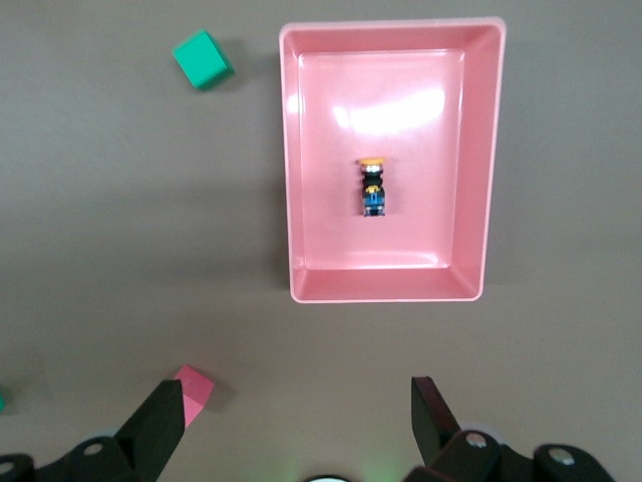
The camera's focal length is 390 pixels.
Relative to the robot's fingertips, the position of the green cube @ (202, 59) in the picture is higher.
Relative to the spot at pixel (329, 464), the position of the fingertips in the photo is higher.
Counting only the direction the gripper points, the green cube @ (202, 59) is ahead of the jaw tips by 0.337 meters.
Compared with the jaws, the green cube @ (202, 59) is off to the left.
